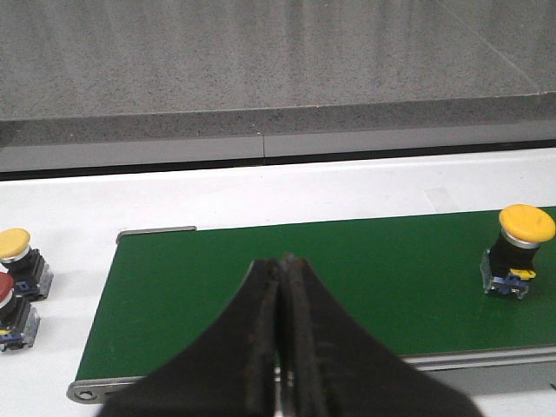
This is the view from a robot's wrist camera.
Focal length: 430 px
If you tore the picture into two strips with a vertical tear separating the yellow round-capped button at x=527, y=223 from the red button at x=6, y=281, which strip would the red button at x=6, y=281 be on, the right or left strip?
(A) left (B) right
A
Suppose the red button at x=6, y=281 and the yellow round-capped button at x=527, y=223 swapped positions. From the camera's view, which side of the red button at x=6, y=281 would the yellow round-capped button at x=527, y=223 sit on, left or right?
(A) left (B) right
A
